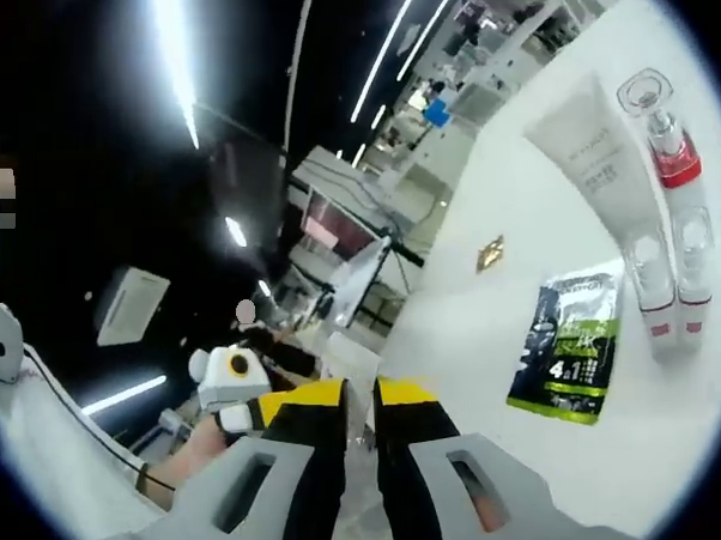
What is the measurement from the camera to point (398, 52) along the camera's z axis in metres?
3.834

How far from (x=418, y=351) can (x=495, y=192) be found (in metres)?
0.407

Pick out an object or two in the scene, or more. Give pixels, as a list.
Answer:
- thin white sachet [350, 364]
- red collar [680, 171]

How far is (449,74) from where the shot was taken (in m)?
3.859

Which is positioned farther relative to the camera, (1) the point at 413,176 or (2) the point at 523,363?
(1) the point at 413,176

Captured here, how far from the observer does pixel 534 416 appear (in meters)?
0.170

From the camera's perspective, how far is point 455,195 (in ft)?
2.583

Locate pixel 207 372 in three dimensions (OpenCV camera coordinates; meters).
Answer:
(-0.161, 0.109, 0.217)

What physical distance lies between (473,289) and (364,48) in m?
4.940

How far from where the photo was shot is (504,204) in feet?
1.489

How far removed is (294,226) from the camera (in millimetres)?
5422

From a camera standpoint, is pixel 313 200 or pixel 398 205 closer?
pixel 313 200

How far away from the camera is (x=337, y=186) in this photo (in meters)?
4.355

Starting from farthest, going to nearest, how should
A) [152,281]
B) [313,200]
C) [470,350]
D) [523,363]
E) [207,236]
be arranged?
[207,236] > [152,281] > [313,200] > [470,350] > [523,363]

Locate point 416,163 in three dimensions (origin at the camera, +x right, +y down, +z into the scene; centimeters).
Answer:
(69.7, -133.0, 292.6)

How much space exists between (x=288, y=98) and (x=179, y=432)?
5.386 m

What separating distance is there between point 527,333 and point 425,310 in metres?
0.298

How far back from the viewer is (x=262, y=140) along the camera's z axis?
1.551ft
